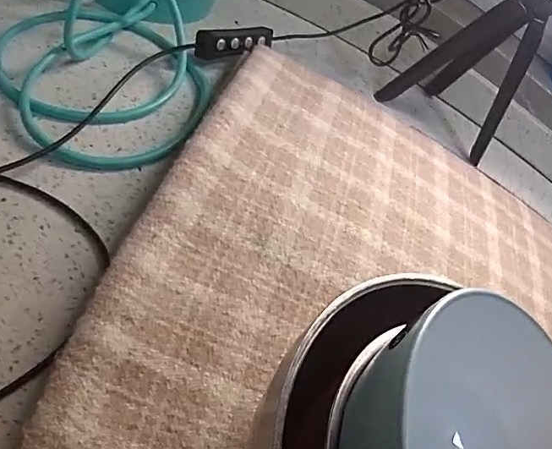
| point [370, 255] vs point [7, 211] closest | Point [7, 211]. |
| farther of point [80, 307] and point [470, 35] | Point [470, 35]. |
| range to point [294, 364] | 132mm. |
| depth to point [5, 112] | 274mm. |
